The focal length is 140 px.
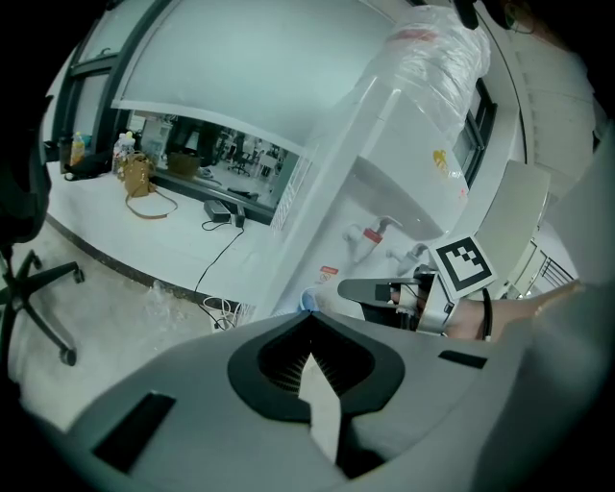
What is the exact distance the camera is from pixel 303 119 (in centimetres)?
59.3

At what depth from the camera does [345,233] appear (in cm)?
21.8

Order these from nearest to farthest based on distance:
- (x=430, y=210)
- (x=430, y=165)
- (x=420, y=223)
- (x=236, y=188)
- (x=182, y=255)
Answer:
1. (x=430, y=165)
2. (x=430, y=210)
3. (x=420, y=223)
4. (x=182, y=255)
5. (x=236, y=188)

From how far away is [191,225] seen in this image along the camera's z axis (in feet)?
1.526

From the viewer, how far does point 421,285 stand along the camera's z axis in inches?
5.43

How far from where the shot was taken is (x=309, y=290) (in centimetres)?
25.6

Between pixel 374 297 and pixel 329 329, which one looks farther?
pixel 374 297

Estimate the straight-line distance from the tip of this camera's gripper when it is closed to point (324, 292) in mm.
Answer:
172

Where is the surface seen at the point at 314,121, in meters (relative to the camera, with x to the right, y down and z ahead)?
(0.033, -0.625, 0.608)

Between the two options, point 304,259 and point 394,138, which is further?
point 304,259

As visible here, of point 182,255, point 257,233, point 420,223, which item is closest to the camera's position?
point 420,223

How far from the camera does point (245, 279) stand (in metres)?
0.550

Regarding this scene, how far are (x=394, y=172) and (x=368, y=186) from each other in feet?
0.124

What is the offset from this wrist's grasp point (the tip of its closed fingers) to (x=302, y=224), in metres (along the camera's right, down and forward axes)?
(-0.015, -0.076, 0.054)

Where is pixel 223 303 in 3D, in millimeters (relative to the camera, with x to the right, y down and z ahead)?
(-357, 248, 536)

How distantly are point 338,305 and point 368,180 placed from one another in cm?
25.5

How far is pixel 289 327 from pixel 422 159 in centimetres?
22.9

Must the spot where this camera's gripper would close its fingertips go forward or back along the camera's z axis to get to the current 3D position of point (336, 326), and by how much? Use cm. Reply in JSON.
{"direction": "back", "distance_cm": 3.2}

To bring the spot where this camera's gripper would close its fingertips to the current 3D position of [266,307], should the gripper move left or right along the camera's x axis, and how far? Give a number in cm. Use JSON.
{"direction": "left", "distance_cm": 7.8}

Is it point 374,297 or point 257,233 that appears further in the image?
point 257,233

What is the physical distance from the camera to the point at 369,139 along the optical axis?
0.125 metres

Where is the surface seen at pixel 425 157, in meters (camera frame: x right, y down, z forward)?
(0.149, -0.112, 0.139)

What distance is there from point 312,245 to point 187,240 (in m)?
0.487

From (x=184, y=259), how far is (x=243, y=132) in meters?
0.635

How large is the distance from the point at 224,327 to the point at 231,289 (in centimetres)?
17.4

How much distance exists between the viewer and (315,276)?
25.1 centimetres

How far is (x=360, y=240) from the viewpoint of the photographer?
183mm
